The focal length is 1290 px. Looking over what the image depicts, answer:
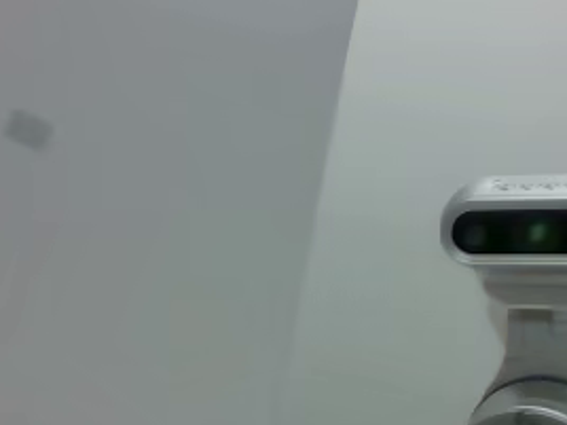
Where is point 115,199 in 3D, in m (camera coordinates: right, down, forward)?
(-0.113, -0.009, 0.862)

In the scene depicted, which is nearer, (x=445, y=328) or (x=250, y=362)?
(x=250, y=362)

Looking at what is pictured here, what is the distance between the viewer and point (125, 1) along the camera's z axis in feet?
2.826

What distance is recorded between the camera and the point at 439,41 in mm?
2643

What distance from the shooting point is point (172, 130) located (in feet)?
2.829

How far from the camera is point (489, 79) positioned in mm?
2630

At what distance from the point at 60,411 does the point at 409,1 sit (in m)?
1.916

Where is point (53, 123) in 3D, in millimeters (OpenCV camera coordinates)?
(-154, -60, 862)

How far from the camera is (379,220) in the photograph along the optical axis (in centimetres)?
263.2

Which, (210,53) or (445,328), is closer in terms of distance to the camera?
(210,53)

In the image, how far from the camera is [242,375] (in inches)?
33.93

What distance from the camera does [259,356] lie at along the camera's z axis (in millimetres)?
862

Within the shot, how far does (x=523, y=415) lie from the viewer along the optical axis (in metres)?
0.439

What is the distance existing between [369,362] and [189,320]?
1.786m

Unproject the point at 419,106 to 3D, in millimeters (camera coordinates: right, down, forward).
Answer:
(269, -209, 2639)

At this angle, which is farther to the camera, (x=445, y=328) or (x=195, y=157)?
(x=445, y=328)

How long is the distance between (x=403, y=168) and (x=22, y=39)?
182.2cm

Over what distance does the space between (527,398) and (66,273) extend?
18.37 inches

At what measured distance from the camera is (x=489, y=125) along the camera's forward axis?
8.613 feet

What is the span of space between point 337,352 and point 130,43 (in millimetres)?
1819

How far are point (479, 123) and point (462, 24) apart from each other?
0.653 ft
